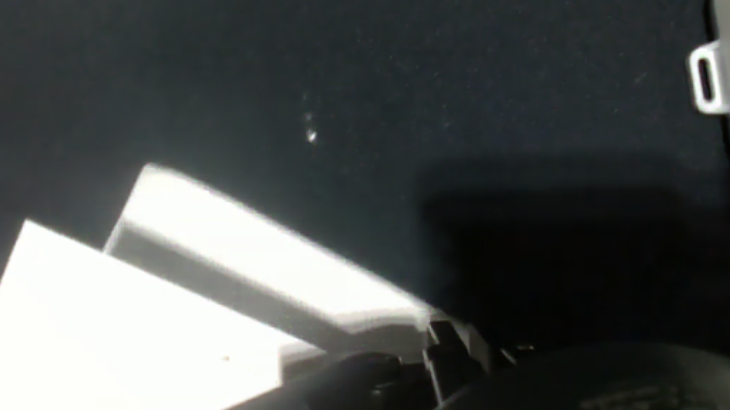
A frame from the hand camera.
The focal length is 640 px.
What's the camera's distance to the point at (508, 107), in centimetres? It's about 23.5 cm away.
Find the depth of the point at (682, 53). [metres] Somewhere near 0.232 m.
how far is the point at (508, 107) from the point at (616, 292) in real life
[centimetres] I get 7.9 cm.
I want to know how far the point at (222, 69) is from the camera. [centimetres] The point at (222, 69) sits about 23.8 cm away.
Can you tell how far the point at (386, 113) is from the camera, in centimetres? It's about 23.7 cm away.
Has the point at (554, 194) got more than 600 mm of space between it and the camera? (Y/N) N
